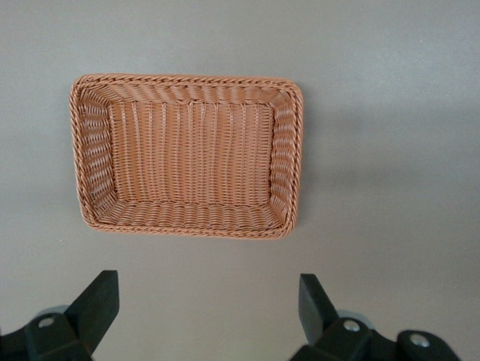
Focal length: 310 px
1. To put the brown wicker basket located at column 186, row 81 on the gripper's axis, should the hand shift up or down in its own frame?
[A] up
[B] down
A
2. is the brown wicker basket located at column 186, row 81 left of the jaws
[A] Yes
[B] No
A
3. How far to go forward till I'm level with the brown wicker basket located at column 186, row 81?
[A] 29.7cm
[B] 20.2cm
A
